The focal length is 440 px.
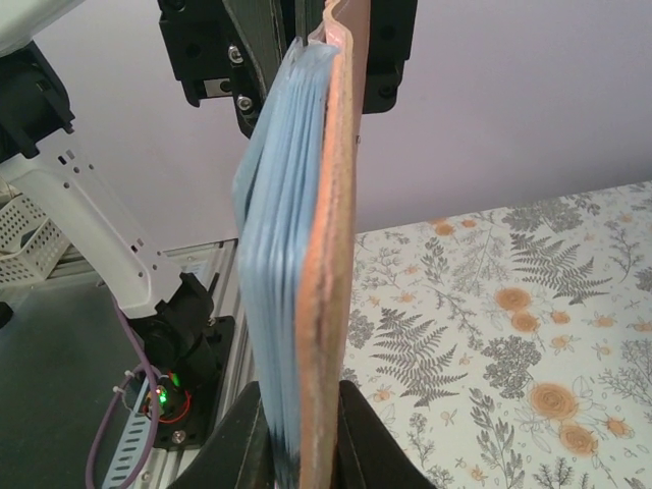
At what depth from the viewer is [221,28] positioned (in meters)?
0.17

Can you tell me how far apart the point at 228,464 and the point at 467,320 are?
528 millimetres

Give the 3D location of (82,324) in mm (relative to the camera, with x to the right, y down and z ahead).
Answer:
(-406, 133, 698)

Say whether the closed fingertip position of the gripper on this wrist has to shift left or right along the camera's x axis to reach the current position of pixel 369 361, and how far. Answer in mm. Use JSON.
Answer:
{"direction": "right", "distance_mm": 56}

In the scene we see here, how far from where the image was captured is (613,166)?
2.391 ft

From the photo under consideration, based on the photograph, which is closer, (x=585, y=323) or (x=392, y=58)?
(x=392, y=58)

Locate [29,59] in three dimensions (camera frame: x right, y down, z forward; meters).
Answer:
(-0.243, -0.151, 0.340)

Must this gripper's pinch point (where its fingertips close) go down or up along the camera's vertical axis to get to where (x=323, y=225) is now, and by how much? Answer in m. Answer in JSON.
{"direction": "up", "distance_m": 0.037}

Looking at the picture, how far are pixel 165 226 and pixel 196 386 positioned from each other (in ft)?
1.22

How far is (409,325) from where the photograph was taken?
56.2 centimetres

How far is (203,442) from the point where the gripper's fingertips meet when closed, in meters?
0.44

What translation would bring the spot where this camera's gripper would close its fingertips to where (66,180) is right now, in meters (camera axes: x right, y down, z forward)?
(-0.223, -0.091, 0.273)

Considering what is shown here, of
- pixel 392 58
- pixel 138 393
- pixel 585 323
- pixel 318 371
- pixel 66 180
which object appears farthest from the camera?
pixel 138 393

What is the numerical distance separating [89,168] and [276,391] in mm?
403

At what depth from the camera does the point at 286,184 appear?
6.3cm

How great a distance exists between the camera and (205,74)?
187mm

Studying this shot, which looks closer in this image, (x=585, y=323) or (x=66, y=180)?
(x=66, y=180)

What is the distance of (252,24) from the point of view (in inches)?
5.30

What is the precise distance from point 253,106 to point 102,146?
640 millimetres

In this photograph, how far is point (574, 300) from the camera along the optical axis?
54.1 centimetres

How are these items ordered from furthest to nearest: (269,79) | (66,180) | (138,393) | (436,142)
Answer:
1. (436,142)
2. (138,393)
3. (66,180)
4. (269,79)

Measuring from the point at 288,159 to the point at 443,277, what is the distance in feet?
1.91

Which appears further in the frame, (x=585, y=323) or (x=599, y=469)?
(x=585, y=323)

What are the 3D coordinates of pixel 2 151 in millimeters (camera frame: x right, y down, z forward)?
(-262, -76, 335)

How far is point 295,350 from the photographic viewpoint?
6.0 centimetres

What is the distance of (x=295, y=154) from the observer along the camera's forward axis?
0.07m

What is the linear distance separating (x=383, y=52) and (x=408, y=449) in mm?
381
